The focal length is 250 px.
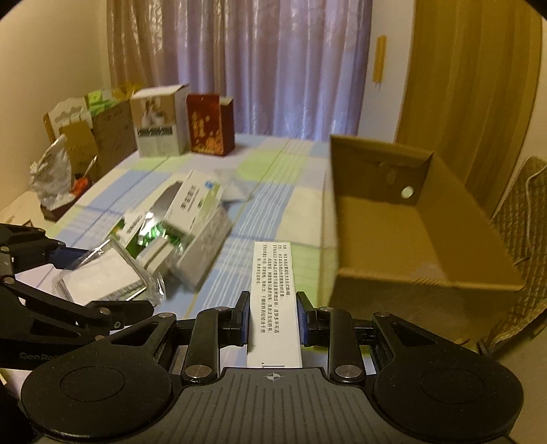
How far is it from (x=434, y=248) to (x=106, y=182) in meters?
0.75

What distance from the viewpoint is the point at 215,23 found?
1089mm

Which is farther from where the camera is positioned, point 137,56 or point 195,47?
point 137,56

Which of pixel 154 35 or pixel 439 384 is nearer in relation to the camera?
pixel 439 384

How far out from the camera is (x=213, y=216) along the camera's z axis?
392mm

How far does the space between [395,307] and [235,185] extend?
41.3cm

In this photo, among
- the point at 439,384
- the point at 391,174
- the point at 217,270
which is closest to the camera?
the point at 439,384

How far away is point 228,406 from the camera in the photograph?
4.6 cm

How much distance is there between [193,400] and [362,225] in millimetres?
433

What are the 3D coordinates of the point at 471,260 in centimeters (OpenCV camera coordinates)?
(26.9, 3.1, 27.0)

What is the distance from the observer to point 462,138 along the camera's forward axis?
60.2 cm

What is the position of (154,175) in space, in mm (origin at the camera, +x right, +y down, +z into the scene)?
(-290, -150, 565)

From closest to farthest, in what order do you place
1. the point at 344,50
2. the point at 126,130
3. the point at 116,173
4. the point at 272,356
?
the point at 272,356, the point at 116,173, the point at 344,50, the point at 126,130

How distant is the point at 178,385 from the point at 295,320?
0.07m

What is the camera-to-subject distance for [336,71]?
1.22 metres

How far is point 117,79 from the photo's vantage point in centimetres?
140.2

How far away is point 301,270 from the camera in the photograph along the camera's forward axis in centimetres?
36.0

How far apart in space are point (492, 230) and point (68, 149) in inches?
62.21

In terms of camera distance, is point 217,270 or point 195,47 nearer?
point 217,270

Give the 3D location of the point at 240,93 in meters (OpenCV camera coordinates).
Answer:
(-0.207, -0.901, 1.417)

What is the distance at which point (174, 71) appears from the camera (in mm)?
1337

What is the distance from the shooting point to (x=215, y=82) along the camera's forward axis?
134.4 centimetres

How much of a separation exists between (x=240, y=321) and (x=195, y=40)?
1.70 metres
